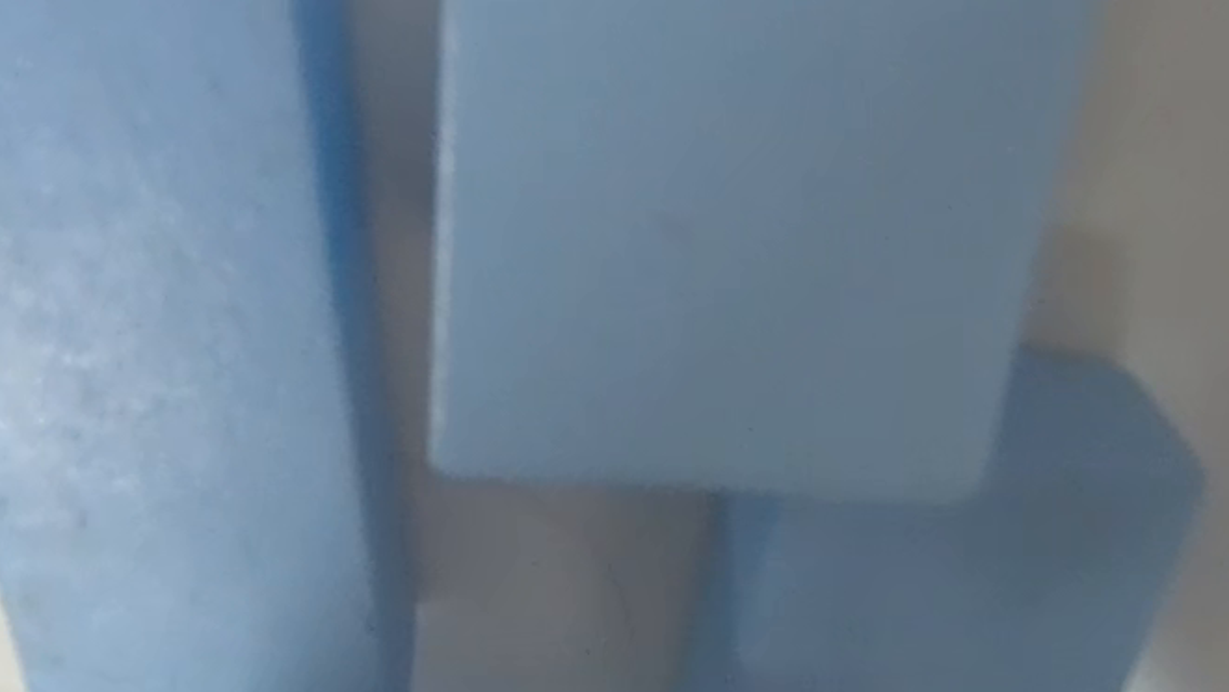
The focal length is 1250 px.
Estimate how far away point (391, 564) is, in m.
0.095
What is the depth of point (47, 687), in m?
0.094
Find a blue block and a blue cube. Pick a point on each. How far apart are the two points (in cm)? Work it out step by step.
Blue block: pixel (766, 30), depth ~ 5.9 cm
Blue cube: pixel (97, 45), depth ~ 7.4 cm
Gap in the image plane ~ 3.6 cm
Depth gap = 7.4 - 5.9 = 1.5 cm
Distance = sqrt(gap in the image plane**2 + depth gap**2) = sqrt(3.6**2 + 1.5**2) = 3.9 cm
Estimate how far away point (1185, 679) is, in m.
0.103
